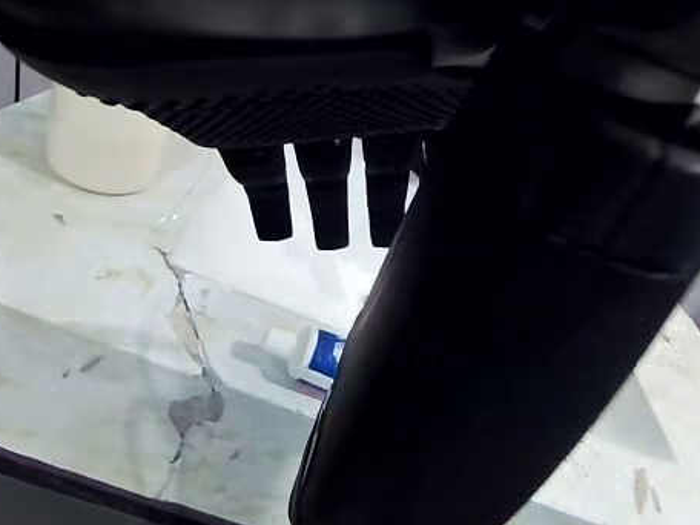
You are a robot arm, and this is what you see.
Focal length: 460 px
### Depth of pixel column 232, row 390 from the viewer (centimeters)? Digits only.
27.8

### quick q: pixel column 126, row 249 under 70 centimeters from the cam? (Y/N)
Y.

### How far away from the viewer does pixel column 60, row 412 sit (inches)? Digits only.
10.9

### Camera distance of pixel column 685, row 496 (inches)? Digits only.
14.7

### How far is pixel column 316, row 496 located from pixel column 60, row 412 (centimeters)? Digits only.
25.8

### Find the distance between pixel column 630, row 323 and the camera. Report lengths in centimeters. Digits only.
5.2

